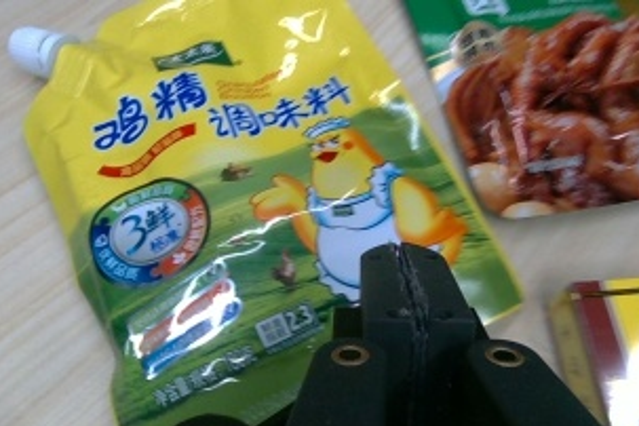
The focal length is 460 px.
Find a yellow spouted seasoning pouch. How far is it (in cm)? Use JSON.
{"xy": [218, 190], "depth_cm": 16.2}
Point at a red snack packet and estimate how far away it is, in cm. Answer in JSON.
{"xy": [608, 117], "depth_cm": 19.8}
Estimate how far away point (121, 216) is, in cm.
16.0
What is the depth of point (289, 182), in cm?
16.7
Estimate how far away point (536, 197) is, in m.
0.184
